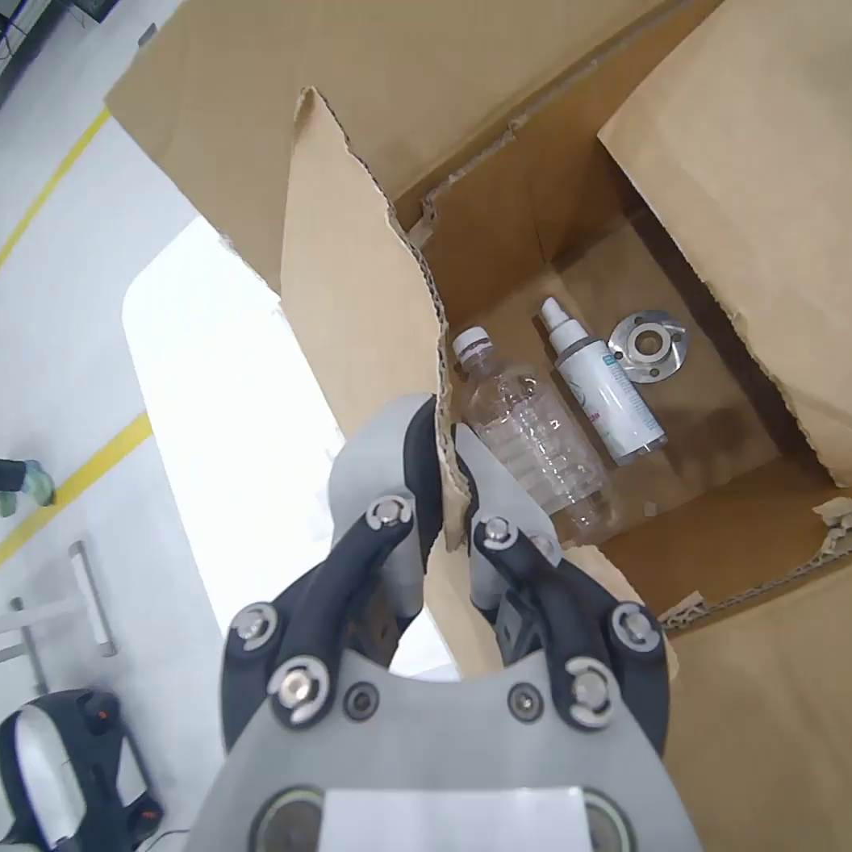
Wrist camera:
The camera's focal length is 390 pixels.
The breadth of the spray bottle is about 3.9 centimeters.
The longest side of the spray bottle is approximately 14.4 centimeters.
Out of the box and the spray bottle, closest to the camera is the box.
